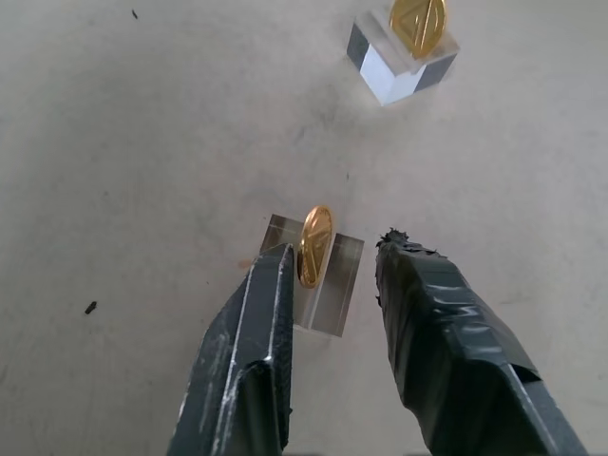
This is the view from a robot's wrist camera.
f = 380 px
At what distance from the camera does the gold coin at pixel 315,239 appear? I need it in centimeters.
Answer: 11.7
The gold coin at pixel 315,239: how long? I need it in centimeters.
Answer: 2.6
